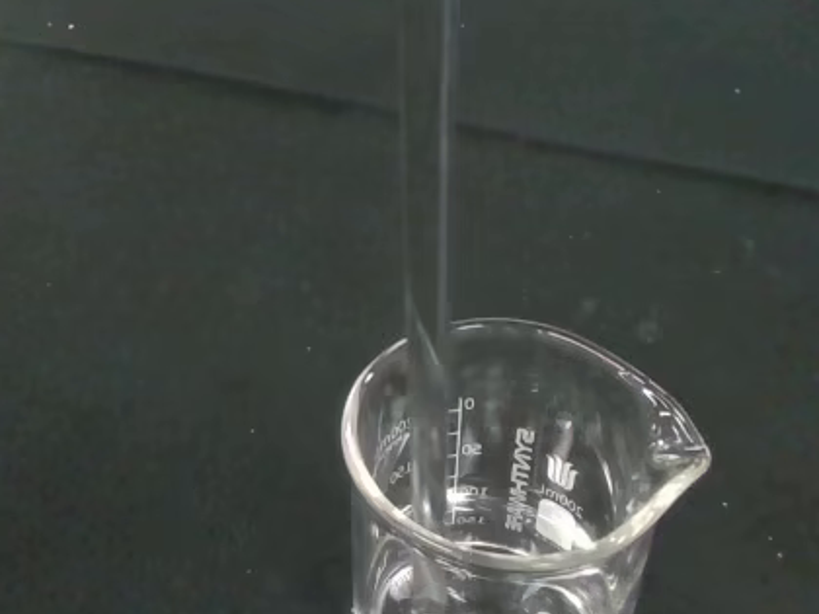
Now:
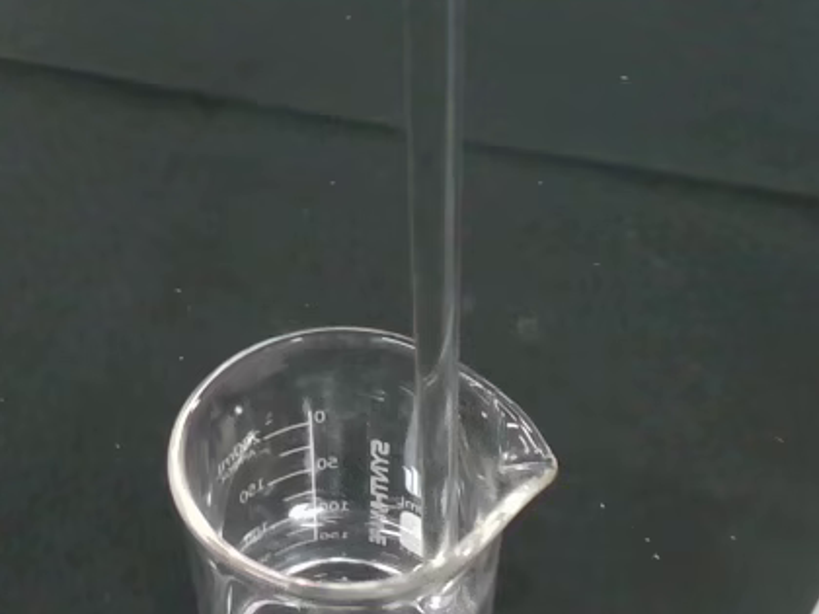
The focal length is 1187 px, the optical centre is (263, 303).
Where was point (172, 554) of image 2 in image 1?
[307, 533]
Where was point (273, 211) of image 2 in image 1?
[394, 212]
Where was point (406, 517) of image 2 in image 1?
[544, 505]
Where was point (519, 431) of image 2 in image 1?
[672, 421]
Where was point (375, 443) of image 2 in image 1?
[520, 431]
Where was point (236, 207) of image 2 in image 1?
[358, 207]
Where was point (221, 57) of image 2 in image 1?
[338, 62]
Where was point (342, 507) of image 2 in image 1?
[481, 493]
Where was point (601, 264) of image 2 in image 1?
[720, 272]
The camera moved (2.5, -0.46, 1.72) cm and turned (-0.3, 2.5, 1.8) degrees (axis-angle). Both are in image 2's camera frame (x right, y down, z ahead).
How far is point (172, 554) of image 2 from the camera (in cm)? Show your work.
Match in image 1: (307, 533)
Lens distortion: small
Corrected for the turn = (307, 533) rotated by (0.3, -2.5, -1.8) degrees = (262, 526)
Parallax in x = 262 - 172 = 90 px
Pixels from centre = 262 - 263 = -1 px
Depth = (focal length * move right - pixels from centre * move ahead) / parallax = (1187 * 2.5 - (-1) * 1.72) / 90 = (2967.5 - (-1.72)) / 90 = 2969.22 / 90 = 33.0 cm
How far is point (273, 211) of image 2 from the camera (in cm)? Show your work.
Match in image 1: (394, 212)
Lens distortion: small
Corrected for the turn = (394, 212) rotated by (0.3, -2.5, -1.8) degrees = (339, 203)
Parallax in x = 339 - 273 = 66 px
Pixels from centre = 339 - 263 = 76 px
Depth = (focal length * move right - pixels from centre * move ahead) / parallax = (1187 * 2.5 - 76 * 1.72) / 66 = (2967.5 - 130.72) / 66 = 2836.78 / 66 = 43.0 cm
